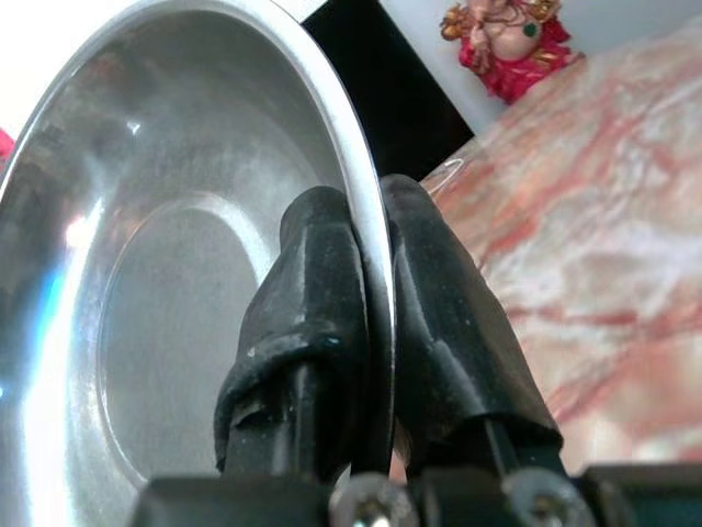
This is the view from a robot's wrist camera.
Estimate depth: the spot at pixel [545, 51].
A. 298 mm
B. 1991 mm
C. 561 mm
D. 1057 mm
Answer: D
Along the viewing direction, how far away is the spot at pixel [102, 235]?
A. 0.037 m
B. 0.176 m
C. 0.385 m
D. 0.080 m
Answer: B
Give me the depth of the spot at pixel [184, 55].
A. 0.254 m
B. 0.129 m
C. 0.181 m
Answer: B
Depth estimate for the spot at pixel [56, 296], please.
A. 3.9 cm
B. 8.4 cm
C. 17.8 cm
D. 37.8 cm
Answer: C
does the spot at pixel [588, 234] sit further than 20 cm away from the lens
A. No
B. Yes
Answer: B
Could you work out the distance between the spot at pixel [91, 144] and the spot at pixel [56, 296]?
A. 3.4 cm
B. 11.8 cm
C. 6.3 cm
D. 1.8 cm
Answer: C
